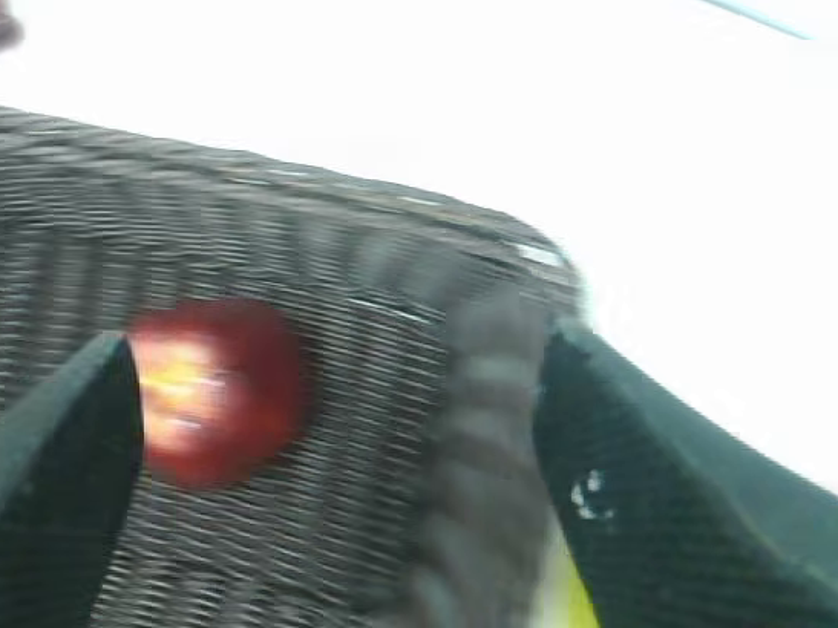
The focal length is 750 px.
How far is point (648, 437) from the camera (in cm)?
8.7
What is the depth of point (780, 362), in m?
0.255
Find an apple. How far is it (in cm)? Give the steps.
Position in the image: (219, 363)
Edges: (208, 300), (234, 484)
Size in the image = √((234 - 208)² + (484 - 300)²) = 186 px
True size ≈ 6.7 cm
Distance = focal length × true size / size in the image = 750 × 6.7 / 186 = 27.0 cm
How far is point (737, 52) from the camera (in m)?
0.264
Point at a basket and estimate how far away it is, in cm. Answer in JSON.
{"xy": [19, 233], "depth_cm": 29.6}
